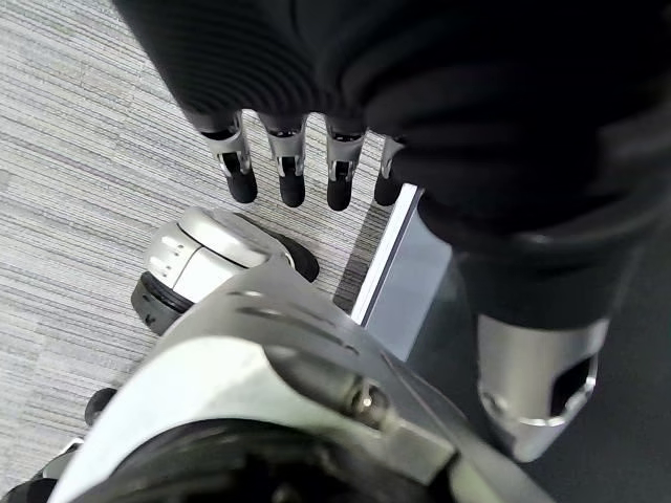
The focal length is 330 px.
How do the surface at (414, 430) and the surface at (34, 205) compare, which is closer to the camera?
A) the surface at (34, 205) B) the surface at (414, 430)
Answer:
B
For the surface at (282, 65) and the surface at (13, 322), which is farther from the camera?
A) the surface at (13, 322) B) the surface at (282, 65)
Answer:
A
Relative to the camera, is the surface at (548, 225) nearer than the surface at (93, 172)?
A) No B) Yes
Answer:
B
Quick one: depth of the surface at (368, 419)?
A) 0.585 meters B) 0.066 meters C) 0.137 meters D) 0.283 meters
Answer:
B
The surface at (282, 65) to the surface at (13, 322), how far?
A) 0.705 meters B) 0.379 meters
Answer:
A
